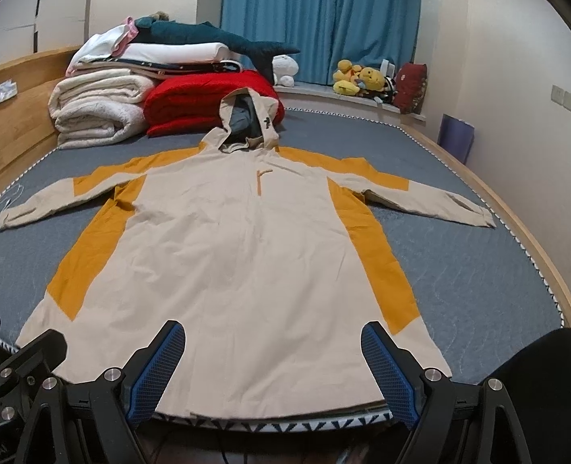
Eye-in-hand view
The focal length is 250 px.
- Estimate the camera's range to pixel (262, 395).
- Pixel (262, 395) sits about 20.6cm away.
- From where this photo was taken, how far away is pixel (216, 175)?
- It's roughly 57.7cm from the lens.
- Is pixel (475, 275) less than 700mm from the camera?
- Yes.
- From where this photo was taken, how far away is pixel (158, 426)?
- It's roughly 38.2cm from the lens.
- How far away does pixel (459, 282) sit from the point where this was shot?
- It's about 38.2cm away.
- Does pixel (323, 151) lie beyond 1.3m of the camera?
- No.
